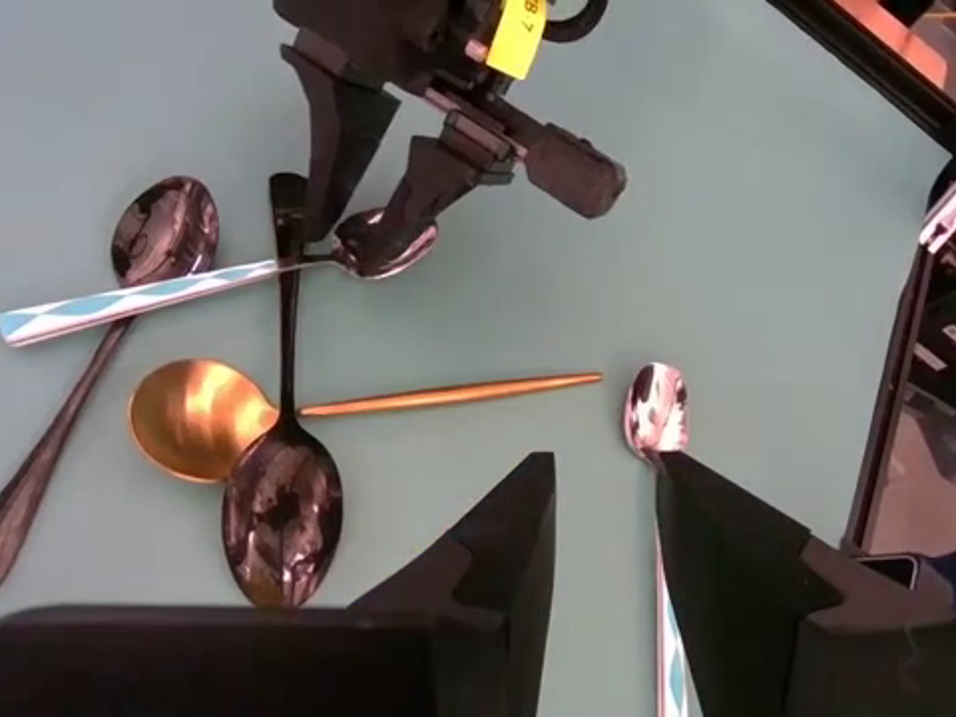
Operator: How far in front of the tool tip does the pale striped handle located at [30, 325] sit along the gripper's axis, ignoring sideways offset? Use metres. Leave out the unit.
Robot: 0.133
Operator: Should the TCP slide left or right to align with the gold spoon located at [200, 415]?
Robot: left
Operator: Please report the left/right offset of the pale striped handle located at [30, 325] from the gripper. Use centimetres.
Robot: 20.3 left
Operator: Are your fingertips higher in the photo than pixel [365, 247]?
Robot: no
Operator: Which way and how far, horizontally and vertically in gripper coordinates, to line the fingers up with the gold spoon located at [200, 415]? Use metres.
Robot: 0.138 left; 0.043 down
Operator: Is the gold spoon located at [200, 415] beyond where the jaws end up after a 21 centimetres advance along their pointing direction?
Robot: no
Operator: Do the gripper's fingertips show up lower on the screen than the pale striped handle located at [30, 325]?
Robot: yes
